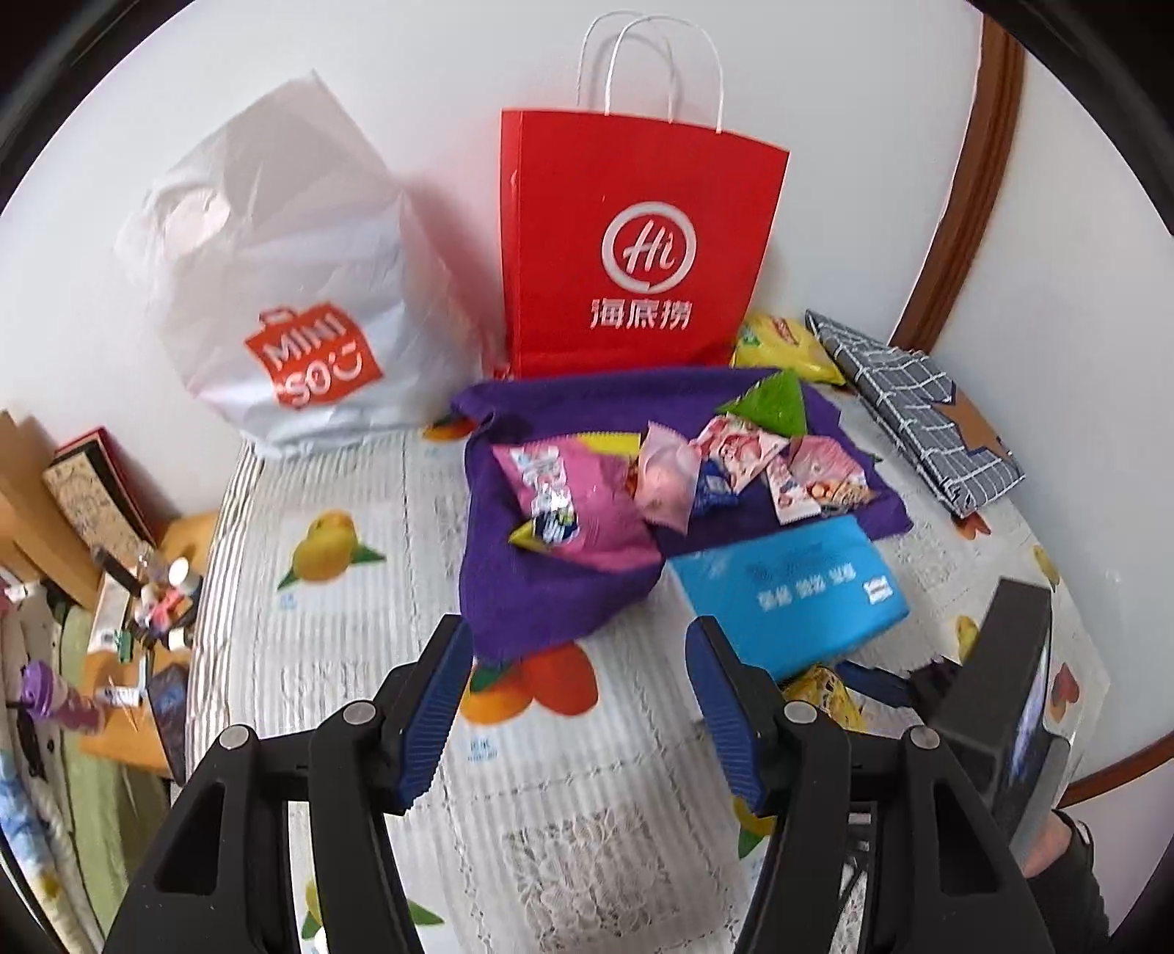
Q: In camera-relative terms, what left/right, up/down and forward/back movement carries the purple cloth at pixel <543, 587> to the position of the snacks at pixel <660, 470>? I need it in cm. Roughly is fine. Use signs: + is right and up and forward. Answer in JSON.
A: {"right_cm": 8, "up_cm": 7, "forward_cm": 6}
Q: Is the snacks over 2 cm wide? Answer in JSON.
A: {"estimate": true}
